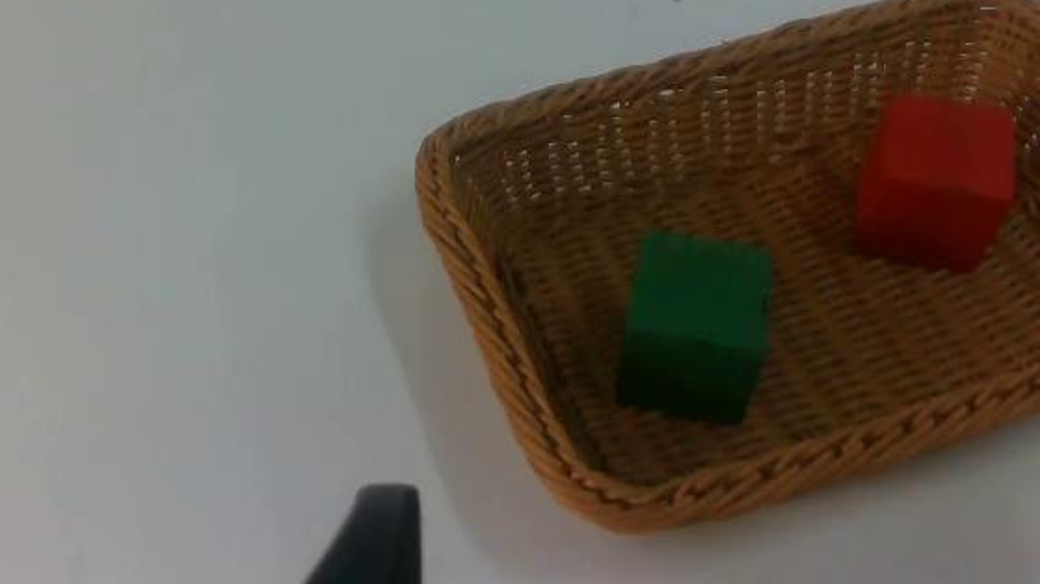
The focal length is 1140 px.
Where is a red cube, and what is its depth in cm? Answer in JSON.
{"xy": [938, 172], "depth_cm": 44.6}
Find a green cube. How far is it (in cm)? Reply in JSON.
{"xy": [694, 352], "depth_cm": 40.1}
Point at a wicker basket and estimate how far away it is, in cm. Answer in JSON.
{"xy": [732, 142], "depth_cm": 50.7}
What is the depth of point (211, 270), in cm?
49.9
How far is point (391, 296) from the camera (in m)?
0.49
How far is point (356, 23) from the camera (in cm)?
60.6
